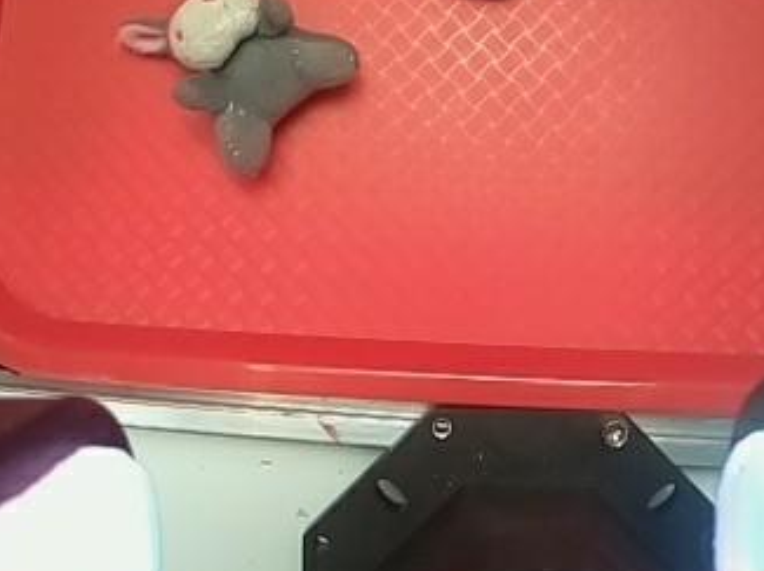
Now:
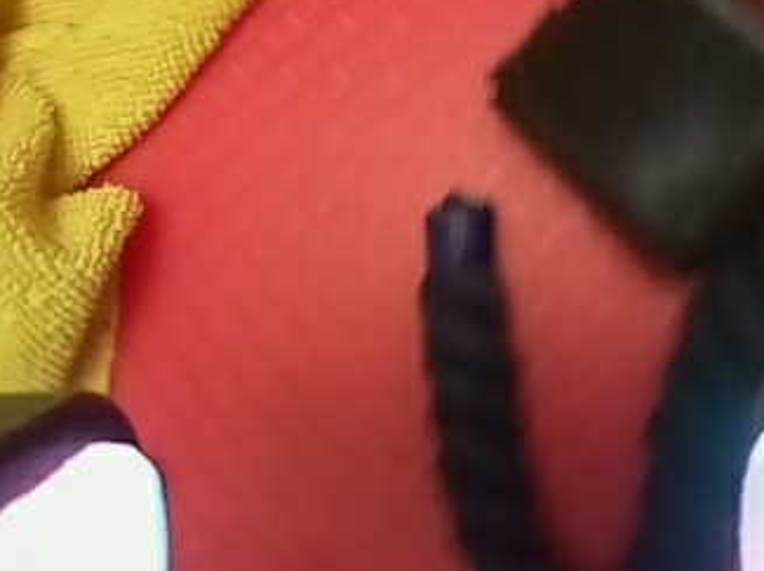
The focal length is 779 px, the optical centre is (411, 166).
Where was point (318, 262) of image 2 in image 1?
out of view
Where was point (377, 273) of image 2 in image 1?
out of view
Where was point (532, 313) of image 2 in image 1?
out of view
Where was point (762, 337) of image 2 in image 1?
out of view
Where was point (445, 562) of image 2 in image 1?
out of view
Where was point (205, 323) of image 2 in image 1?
out of view
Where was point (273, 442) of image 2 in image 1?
out of view
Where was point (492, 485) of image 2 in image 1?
out of view
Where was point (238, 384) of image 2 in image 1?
out of view
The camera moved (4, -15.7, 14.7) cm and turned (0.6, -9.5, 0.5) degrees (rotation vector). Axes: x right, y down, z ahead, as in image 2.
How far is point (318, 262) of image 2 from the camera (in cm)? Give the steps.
Same point in image 1: out of view, so can't triangulate
Depth ≈ 16.2 cm
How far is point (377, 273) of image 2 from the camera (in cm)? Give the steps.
Same point in image 1: out of view, so can't triangulate
Depth ≈ 15.9 cm
